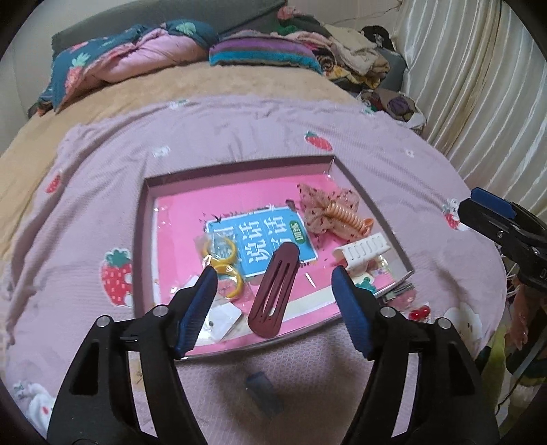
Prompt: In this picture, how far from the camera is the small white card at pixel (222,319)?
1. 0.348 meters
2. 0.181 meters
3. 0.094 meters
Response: 2

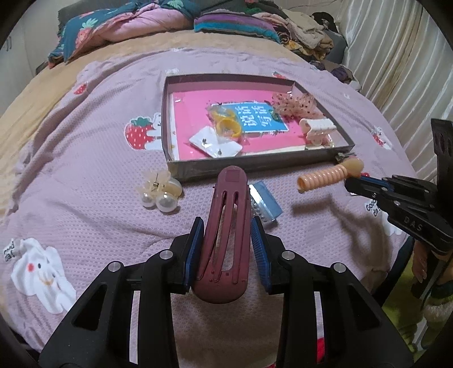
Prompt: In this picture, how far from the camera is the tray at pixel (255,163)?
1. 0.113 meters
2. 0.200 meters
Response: 2

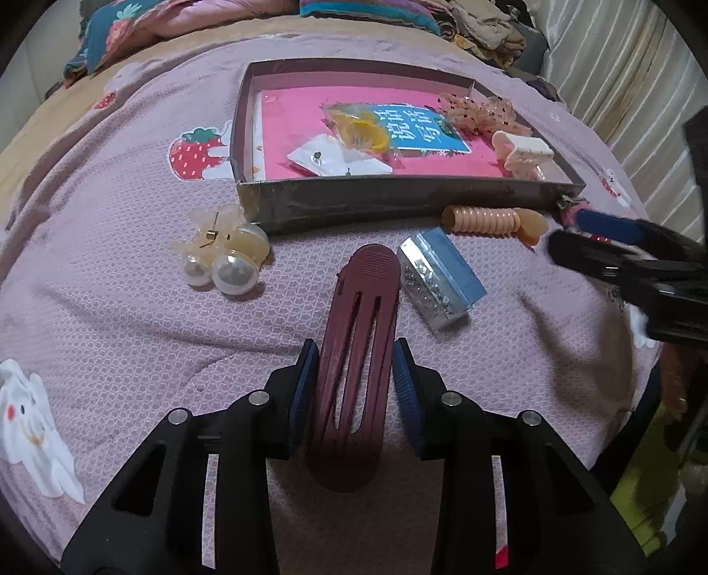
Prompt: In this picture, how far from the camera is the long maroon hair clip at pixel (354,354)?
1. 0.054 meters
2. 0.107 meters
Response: 2

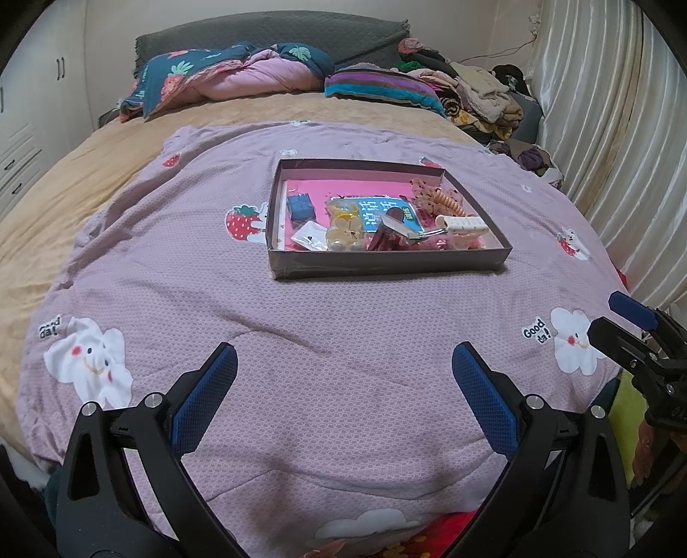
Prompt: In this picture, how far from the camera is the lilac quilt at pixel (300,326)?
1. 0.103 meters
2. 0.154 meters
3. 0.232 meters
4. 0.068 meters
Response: 3

